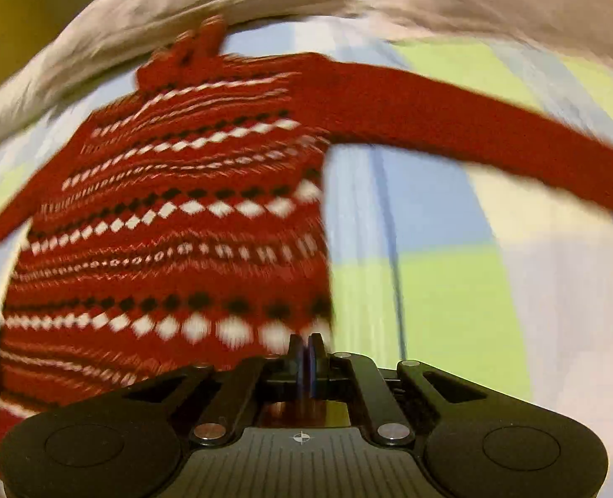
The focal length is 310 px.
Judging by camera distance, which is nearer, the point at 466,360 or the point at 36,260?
the point at 466,360

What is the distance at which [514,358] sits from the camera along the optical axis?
0.448 feet

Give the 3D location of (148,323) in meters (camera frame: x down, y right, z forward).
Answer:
(0.048, -0.104, 0.183)

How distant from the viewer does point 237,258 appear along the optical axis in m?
0.20

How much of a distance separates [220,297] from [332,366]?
0.10 metres

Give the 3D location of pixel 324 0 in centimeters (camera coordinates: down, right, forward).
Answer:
(-40.9, 3.0, 39.1)

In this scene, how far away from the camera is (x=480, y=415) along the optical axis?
55 mm

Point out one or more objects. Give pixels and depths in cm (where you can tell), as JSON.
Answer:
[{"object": "sheet", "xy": [448, 291], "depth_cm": 16.6}, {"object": "sweater", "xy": [176, 227]}]

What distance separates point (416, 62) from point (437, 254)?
248mm

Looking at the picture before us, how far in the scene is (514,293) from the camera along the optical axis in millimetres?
155

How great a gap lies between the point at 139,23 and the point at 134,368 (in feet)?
2.01

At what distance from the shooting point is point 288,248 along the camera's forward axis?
0.639ft

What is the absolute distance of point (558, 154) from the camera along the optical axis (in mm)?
195

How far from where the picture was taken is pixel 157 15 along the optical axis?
0.41m

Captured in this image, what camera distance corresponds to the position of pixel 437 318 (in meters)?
0.16

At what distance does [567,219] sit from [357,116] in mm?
188

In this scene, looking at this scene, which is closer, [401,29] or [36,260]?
[36,260]

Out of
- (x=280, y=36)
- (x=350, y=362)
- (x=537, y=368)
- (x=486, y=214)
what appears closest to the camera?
(x=350, y=362)
